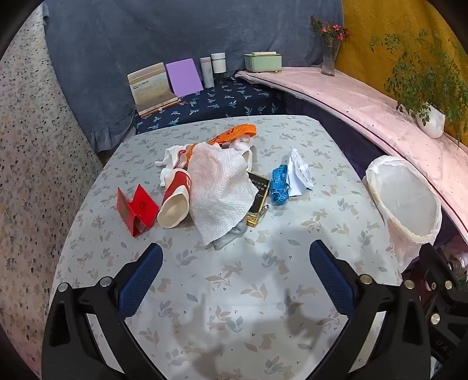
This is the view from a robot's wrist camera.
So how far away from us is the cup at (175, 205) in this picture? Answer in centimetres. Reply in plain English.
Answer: Maybe 25 cm.
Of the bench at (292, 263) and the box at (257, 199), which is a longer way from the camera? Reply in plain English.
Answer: The box, by depth.
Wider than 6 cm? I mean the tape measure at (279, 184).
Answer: No.
